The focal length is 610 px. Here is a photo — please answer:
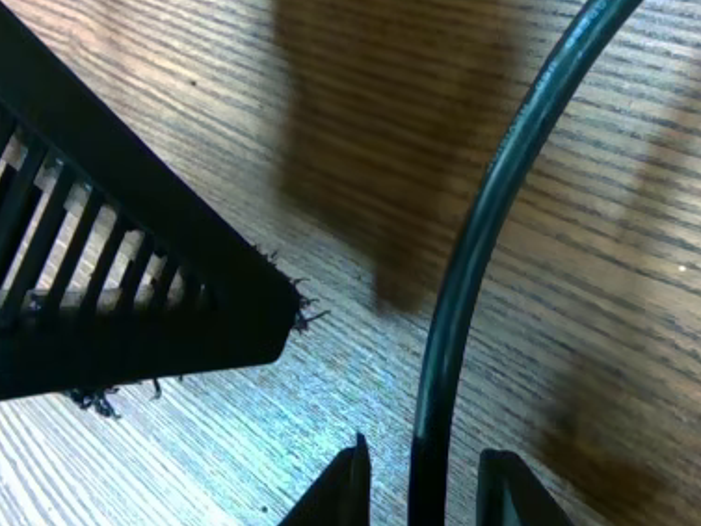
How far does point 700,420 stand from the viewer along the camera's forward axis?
0.283 feet

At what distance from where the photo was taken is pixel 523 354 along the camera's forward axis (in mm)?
106

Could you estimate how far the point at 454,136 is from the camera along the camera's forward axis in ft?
0.380

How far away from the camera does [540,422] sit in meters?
0.103

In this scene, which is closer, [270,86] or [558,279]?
[558,279]

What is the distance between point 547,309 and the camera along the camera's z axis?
0.103 meters

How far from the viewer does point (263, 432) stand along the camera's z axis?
0.484 ft

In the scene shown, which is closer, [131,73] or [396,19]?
[396,19]

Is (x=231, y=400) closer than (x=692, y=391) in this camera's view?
No

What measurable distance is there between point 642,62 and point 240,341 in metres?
0.084

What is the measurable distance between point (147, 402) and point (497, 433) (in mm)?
108

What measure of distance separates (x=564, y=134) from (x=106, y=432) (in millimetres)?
158

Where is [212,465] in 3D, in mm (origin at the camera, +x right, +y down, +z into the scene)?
(-34, 51, 159)

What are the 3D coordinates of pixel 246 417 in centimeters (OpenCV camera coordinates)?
(-2.5, 3.7, 15.1)

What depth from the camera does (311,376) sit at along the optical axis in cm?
13.8

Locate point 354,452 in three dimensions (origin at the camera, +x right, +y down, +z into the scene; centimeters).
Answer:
(0.1, 2.8, 9.1)

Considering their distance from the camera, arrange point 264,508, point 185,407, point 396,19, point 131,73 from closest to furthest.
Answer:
point 396,19
point 264,508
point 185,407
point 131,73

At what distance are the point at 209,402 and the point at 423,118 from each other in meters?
0.091

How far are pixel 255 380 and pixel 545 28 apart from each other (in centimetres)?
10.2

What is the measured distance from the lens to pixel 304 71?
14.2 cm

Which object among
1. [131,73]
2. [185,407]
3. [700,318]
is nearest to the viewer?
[700,318]

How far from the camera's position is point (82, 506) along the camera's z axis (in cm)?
19.7
